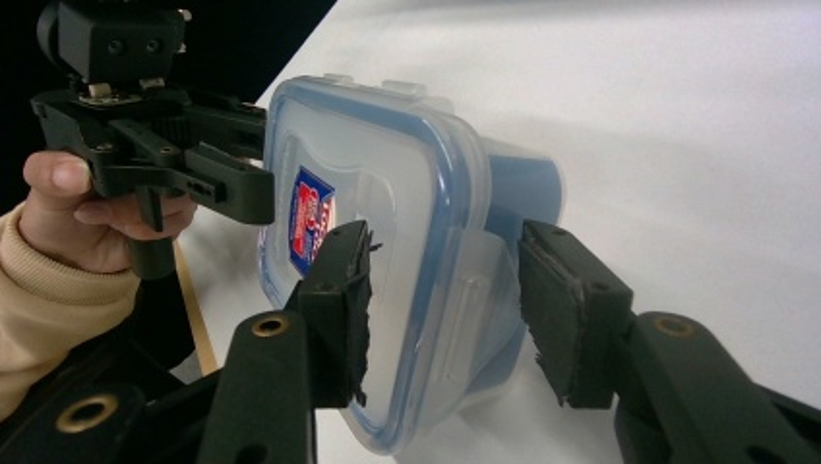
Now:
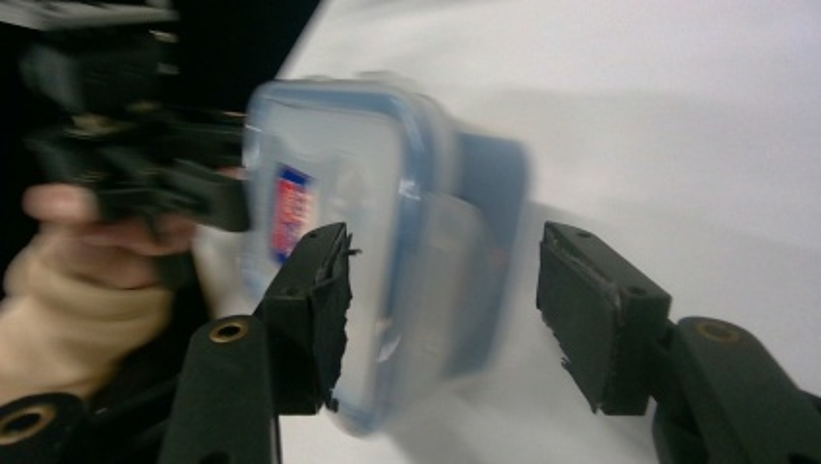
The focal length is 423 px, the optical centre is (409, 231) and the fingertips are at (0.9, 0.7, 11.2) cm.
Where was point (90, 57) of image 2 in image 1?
[108, 21]
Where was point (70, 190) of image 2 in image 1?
[76, 161]
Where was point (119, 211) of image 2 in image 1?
[125, 189]
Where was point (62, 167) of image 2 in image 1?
[72, 135]
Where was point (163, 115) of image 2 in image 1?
[180, 95]
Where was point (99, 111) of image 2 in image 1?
[111, 81]
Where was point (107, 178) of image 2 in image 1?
[119, 153]
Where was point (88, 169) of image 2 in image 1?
[95, 138]
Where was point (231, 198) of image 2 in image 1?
[258, 188]
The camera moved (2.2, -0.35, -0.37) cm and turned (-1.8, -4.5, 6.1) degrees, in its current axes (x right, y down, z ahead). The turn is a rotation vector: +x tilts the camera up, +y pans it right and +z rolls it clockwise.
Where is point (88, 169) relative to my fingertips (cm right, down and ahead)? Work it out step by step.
Match in image 1: (95, 138)
Lens distortion: small
Without the rotation = (95, 138) rotated by (1.8, 4.5, -6.1) degrees = (134, 160)
Disparity in x = 134 - 88 = 46 px
Pixels from centre = 134 - 409 = -275 px
Depth = (focal length × move right - pixels from centre × move ahead) / disparity = (423 × 2.2 - (-275) × (-0.37)) / 46 = (930.6 - 101.75) / 46 = 828.85 / 46 = 18.0 cm
Right of the camera ≈ -13.9 cm
Down from the camera ≈ -2.7 cm
Offset = (right, down, depth) - fingertips = (-13.9, -2.7, 18.0) - (0.9, 0.7, 11.2) = (-14.8, -3.4, 6.8) cm
Between the fingers? no
